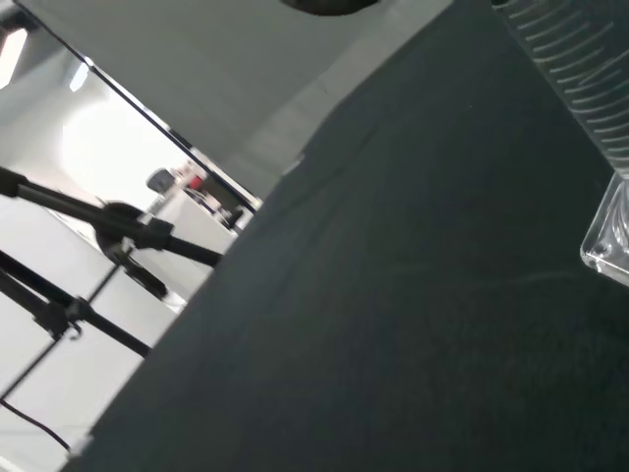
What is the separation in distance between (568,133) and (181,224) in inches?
98.72

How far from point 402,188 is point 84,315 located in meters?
0.643

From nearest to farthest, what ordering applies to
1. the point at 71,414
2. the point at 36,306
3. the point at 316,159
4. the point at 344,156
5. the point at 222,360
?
the point at 222,360
the point at 344,156
the point at 316,159
the point at 36,306
the point at 71,414

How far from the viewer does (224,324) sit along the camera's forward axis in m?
0.446

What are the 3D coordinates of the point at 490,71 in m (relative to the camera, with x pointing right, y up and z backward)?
(0.112, 0.107, -0.390)

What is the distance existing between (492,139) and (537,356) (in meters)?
0.162

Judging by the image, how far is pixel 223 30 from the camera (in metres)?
1.894

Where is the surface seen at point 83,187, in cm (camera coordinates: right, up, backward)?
(-178.1, 37.9, -460.1)

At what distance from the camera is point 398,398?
19.7 centimetres

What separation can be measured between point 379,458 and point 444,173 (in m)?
0.175

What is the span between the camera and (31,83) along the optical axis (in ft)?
14.986

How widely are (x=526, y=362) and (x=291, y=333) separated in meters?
0.174

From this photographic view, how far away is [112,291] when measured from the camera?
2.698 metres

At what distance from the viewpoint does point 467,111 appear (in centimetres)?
36.4

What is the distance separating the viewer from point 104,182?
4.656m

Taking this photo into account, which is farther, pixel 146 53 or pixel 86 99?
pixel 86 99

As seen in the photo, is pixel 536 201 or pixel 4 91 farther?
pixel 4 91

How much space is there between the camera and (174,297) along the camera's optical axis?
9.503 ft

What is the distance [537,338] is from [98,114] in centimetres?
497.4

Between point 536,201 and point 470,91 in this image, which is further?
point 470,91

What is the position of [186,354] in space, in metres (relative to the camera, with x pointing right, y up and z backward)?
(-0.103, -0.092, -0.472)

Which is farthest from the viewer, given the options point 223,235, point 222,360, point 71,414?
point 223,235

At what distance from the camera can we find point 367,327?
254 mm
